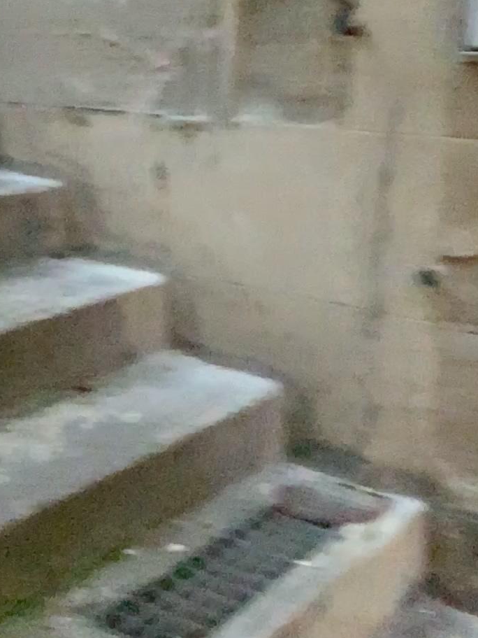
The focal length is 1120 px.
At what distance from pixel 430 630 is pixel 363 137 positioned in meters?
0.85

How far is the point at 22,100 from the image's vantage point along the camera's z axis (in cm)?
246

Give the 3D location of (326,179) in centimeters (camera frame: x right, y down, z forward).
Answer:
(16, -25, 204)

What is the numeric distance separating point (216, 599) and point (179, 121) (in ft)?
3.21

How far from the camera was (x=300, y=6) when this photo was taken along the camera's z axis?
2.01m

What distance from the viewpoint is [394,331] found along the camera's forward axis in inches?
79.4

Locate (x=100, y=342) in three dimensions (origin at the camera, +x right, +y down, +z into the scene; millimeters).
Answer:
(-258, 43, 2097)

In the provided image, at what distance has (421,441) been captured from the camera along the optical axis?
2.03 m

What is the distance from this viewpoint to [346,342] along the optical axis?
81.8 inches

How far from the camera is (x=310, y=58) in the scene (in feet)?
6.64

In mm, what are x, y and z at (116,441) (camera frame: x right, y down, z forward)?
(-200, 199, 1844)

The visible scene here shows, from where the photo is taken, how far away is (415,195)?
194cm

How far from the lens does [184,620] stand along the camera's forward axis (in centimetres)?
161

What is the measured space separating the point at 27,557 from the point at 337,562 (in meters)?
0.49

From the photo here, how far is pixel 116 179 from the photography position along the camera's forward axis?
7.69 ft
